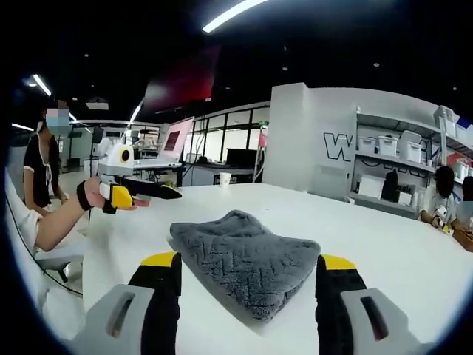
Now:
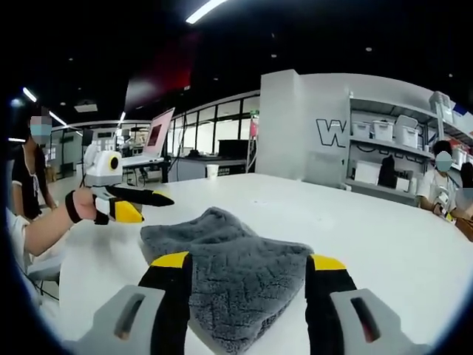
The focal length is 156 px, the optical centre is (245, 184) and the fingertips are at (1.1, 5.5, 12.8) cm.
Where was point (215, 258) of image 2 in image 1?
[246, 247]
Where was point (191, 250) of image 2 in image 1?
[225, 242]
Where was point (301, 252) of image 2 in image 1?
[311, 246]
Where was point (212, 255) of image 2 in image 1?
[244, 245]
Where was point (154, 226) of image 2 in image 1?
[183, 223]
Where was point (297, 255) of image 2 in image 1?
[308, 248]
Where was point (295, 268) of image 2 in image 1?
[307, 256]
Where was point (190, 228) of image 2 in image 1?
[217, 227]
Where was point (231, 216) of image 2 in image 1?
[253, 218]
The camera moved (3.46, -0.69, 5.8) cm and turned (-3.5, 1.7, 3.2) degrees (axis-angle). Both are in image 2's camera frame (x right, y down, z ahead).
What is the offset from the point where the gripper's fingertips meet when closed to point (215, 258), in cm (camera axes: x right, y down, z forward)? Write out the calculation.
In image 1: (246, 247)
Lens distortion: too large to triangulate
Depth ≈ 16.3 cm
Right of the camera ≈ -3.4 cm
Down from the camera ≈ 8.4 cm
Offset = (right, down, depth) - fingertips = (-3.4, 8.4, 16.3) - (1.1, 5.5, 12.8) = (-4.5, 2.9, 3.5) cm
Is that point where the fingertips would close? no
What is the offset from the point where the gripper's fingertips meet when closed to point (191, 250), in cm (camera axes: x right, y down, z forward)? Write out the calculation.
In image 1: (225, 242)
Lens distortion: too large to triangulate
Depth ≈ 17.1 cm
Right of the camera ≈ -6.5 cm
Down from the camera ≈ 8.0 cm
Offset = (right, down, depth) - fingertips = (-6.5, 8.0, 17.1) - (1.1, 5.5, 12.8) = (-7.6, 2.5, 4.3) cm
Is that point where the fingertips would close? no
